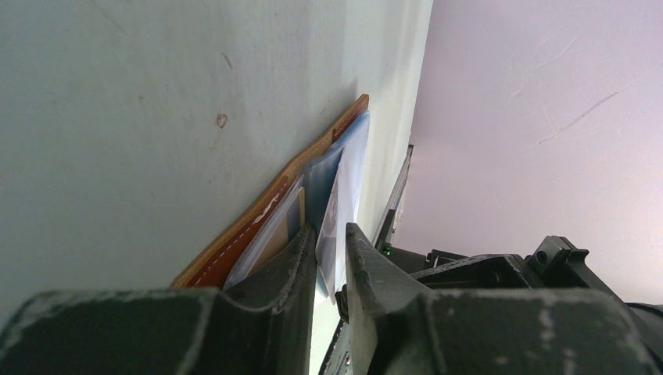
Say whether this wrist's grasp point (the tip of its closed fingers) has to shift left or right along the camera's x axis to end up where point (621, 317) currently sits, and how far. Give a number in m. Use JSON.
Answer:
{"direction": "right", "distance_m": 0.029}

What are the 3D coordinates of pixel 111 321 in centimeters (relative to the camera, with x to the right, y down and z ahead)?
(-2.1, 1.3, 3.1)

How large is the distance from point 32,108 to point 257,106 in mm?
59

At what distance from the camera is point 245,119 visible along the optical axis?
0.10 meters

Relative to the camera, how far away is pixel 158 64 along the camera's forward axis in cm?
6.3

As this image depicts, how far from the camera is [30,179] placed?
0.05m

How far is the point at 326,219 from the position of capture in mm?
148

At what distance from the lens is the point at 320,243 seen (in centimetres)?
14.3

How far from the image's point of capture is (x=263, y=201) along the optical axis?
4.40 inches

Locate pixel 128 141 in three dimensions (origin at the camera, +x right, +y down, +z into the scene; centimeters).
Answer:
(-3.7, -0.9, 6.1)

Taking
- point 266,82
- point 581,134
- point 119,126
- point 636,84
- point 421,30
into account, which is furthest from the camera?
point 581,134

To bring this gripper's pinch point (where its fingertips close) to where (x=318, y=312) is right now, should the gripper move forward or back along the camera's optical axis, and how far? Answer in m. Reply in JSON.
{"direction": "forward", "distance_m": 0.080}

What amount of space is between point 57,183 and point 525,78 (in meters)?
0.66

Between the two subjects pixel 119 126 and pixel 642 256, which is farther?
pixel 642 256

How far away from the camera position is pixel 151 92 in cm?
6.3

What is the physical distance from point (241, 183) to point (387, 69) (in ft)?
0.71

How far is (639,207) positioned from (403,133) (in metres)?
0.48

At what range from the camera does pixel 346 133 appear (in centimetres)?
17.5

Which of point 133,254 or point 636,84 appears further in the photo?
point 636,84

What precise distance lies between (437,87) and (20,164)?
25.52 inches

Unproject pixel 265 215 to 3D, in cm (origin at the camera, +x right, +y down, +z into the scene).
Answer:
(-2.3, 0.9, 11.2)

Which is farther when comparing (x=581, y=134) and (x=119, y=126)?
(x=581, y=134)

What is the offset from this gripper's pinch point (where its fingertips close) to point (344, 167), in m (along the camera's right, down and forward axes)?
(0.007, -0.028, 0.017)

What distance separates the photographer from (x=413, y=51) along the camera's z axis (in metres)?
0.41

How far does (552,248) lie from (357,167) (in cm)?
10.2

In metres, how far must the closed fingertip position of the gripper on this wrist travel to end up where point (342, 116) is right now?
0.06

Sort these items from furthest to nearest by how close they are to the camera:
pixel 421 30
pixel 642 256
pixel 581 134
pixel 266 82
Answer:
pixel 642 256
pixel 581 134
pixel 421 30
pixel 266 82
